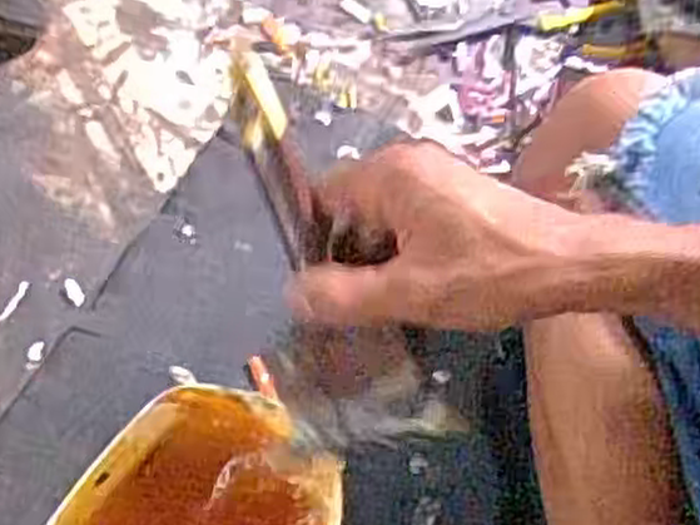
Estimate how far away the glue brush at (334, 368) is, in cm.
42.1
